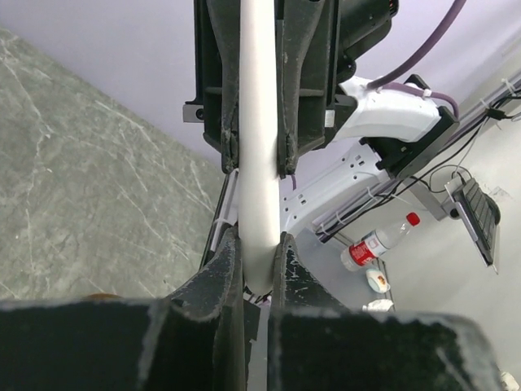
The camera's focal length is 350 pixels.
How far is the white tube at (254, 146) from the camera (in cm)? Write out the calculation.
Real size ≈ 1.1 cm
Opposite edges: (240, 147), (276, 146)
Size in pixels = √((276 − 240)² + (147 − 146)²) = 36 px
Distance = focal length × real size ÷ size in pixels = 350 × 1.1 ÷ 36 = 10.7 cm
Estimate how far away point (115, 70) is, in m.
0.720
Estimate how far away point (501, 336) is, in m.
1.620
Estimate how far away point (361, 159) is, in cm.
52.3
